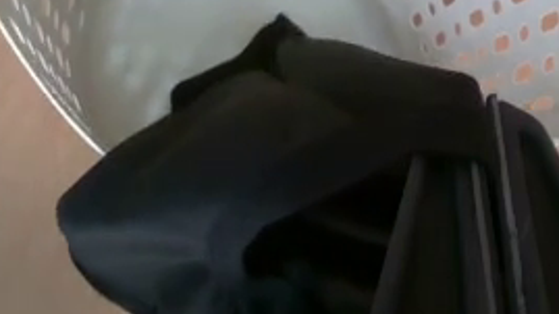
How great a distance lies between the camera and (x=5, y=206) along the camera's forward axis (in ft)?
2.23

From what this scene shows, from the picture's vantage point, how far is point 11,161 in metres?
0.69

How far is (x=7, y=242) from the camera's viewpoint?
67.8 cm

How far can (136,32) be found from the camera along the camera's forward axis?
26.01 inches

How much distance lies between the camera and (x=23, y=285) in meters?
0.68

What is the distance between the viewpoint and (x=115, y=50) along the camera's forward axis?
65.5 centimetres

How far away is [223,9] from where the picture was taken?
67.8cm
